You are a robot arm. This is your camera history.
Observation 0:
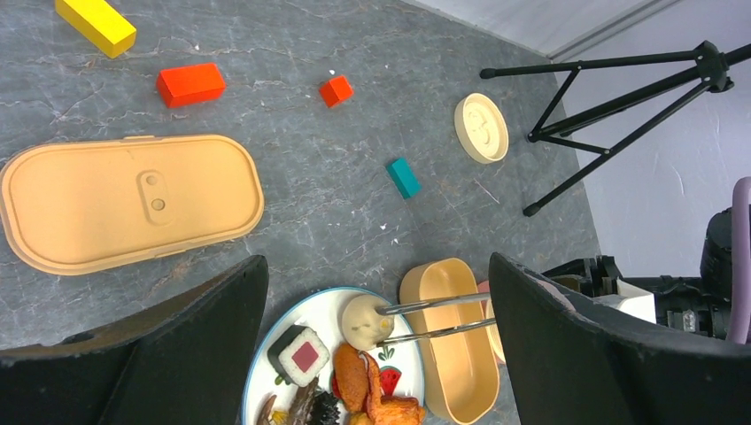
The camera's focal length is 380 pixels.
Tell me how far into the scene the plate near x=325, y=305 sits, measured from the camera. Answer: 0.389 m.
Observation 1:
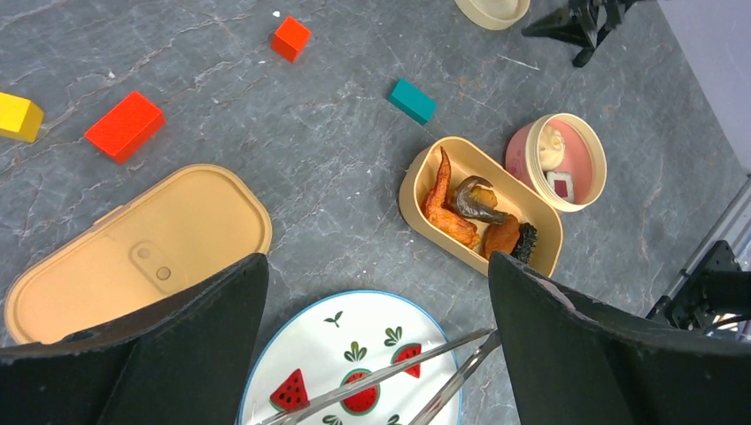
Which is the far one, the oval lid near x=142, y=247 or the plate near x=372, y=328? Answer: The plate.
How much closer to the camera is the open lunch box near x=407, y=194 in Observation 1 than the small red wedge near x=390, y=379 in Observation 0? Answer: 0.056 m.
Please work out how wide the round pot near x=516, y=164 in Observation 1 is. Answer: 0.123 m.
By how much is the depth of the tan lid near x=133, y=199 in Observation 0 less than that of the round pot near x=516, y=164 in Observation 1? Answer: 0.127 m.
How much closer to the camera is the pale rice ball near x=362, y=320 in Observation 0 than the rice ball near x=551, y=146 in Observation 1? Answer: 0.070 m.
